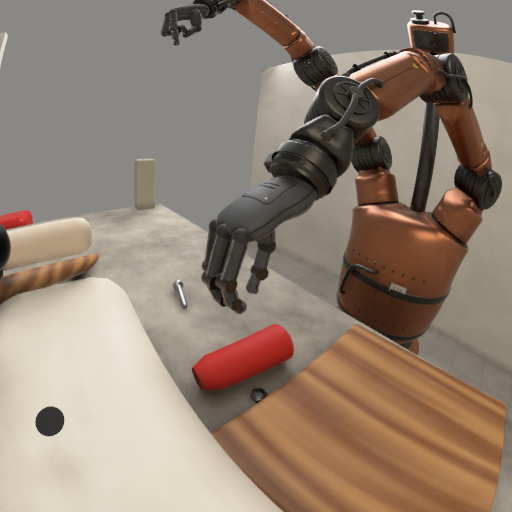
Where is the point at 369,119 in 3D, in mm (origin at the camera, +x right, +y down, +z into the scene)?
(109, -131, 188)

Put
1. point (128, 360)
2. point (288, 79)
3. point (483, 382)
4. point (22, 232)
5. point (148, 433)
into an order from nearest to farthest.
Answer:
point (148, 433), point (128, 360), point (22, 232), point (483, 382), point (288, 79)

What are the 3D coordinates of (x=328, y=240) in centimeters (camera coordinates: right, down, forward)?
(70.1, -15.0, 225.4)

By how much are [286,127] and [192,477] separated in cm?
273.6

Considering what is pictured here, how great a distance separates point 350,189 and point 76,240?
6.868ft

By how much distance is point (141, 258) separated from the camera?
22.94 inches

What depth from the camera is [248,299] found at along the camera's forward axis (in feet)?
1.54

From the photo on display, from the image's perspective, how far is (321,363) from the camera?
304 mm

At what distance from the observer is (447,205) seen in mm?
471

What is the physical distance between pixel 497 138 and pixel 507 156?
14.0 centimetres

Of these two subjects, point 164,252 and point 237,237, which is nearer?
point 237,237

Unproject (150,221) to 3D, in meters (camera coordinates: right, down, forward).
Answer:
(-0.417, -0.136, 0.883)

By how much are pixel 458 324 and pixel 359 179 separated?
64.72 inches

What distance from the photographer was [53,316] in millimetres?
190

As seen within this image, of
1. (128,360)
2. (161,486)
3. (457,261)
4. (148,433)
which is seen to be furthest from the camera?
(457,261)

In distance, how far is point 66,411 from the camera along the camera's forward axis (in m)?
0.11

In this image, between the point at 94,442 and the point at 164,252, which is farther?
the point at 164,252

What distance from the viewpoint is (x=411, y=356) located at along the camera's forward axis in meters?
0.31

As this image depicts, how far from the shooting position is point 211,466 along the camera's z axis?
109 millimetres

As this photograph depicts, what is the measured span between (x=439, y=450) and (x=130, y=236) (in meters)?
0.89

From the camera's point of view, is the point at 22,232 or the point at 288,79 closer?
the point at 22,232

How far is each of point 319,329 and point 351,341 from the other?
6.7 centimetres

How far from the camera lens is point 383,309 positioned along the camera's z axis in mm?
566
